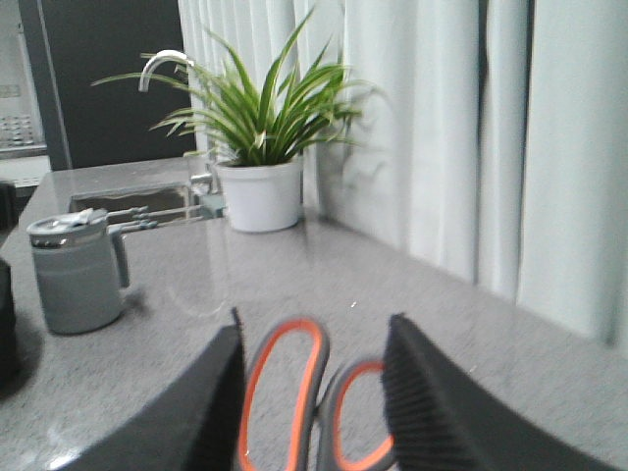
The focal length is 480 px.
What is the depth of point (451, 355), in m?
0.491
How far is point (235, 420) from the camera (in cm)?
9.5
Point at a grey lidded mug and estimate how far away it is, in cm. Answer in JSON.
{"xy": [74, 276], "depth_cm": 56.0}
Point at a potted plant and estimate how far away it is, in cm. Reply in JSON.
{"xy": [260, 191], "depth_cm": 92.7}
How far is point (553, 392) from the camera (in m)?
0.426
